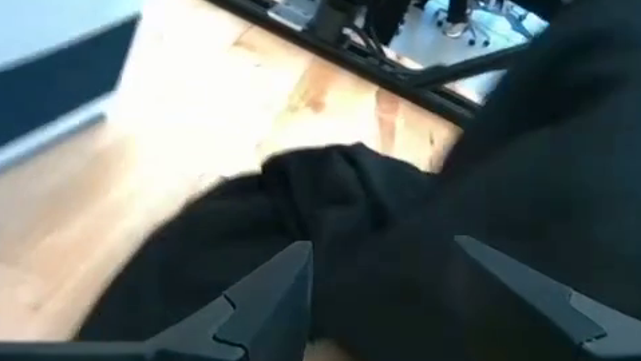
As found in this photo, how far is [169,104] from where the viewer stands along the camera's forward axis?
38.6cm

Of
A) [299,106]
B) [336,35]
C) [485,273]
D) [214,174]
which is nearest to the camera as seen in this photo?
[485,273]

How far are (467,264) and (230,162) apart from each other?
0.29 meters

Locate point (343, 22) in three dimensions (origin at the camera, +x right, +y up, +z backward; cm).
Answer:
(3.1, 21.5, -59.0)

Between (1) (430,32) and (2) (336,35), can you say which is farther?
(1) (430,32)

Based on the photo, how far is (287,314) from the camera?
81mm

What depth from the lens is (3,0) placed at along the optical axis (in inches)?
7.44

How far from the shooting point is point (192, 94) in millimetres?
413

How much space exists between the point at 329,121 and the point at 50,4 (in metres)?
0.30

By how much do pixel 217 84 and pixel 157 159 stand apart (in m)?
0.14

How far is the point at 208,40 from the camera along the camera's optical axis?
1.661 feet

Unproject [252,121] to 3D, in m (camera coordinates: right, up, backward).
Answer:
(-0.065, 0.057, -0.419)

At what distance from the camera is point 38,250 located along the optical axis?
0.786 feet

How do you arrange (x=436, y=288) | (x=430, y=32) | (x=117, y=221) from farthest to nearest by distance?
(x=430, y=32) → (x=117, y=221) → (x=436, y=288)

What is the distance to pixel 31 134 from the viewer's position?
0.892 ft

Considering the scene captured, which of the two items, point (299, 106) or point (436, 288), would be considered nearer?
point (436, 288)

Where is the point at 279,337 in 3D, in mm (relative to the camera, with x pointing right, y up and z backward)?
(-7, -28, -77)

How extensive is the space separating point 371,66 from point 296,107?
187 millimetres

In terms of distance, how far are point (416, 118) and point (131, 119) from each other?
1.201ft

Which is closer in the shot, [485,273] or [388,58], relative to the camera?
[485,273]

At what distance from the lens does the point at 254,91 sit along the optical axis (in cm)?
46.2

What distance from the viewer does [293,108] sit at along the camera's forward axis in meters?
0.47

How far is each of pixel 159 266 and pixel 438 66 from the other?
0.49 meters
